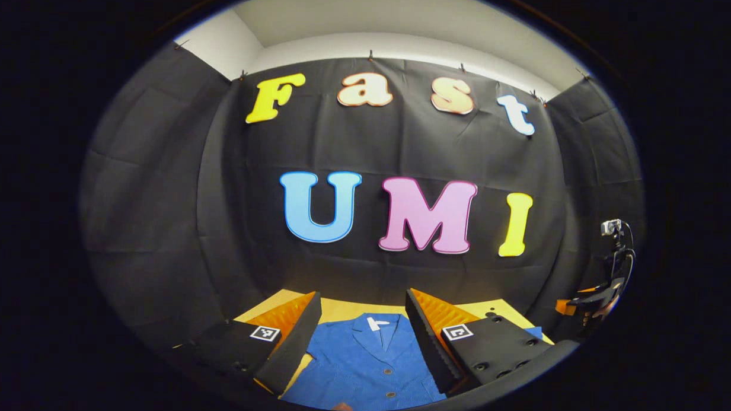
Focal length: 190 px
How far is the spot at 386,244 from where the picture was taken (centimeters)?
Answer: 70.6
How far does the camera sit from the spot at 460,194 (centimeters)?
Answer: 64.1
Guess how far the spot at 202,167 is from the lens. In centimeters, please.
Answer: 61.5
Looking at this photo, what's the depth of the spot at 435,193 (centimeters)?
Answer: 66.8
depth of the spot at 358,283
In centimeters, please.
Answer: 73.8
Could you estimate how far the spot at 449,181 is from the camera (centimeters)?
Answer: 65.1
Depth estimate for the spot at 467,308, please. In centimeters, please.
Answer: 62.2
